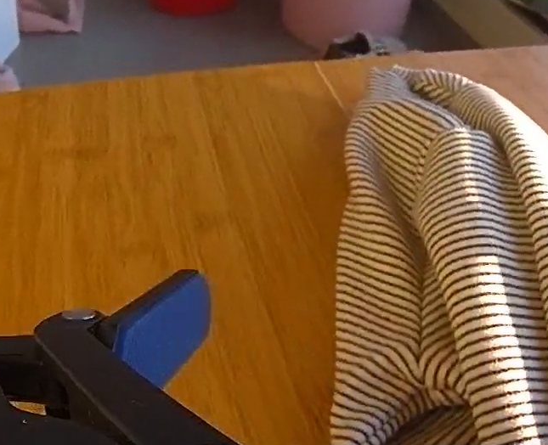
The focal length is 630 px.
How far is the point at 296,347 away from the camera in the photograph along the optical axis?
0.823ft

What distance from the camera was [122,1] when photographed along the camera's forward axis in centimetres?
166.9

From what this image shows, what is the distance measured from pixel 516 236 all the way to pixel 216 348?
125 millimetres

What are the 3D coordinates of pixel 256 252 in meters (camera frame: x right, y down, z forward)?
(-0.008, 0.014, 0.293)

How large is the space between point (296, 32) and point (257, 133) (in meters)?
1.238

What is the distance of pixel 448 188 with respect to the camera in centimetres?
22.3

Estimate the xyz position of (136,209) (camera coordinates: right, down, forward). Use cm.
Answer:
(-7.0, -0.5, 31.4)

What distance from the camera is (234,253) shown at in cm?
29.2

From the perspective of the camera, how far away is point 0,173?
13.09 inches

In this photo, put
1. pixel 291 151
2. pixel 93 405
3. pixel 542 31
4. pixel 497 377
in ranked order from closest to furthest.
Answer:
1. pixel 93 405
2. pixel 497 377
3. pixel 291 151
4. pixel 542 31

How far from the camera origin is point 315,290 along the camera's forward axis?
0.274 m

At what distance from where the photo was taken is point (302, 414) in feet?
0.742

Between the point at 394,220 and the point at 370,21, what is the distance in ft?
4.174

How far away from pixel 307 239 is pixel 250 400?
95mm

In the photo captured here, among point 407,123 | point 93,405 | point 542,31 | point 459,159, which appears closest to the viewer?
point 93,405

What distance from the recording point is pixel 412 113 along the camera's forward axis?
0.949 feet

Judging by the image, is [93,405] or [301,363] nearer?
[93,405]

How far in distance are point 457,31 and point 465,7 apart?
0.065 m

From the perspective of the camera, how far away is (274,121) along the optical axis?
0.379 m

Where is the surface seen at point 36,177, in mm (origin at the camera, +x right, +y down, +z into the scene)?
(-133, -21, 332)

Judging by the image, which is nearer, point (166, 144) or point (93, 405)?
point (93, 405)

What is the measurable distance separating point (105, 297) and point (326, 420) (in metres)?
0.109

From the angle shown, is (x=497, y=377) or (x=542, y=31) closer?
(x=497, y=377)
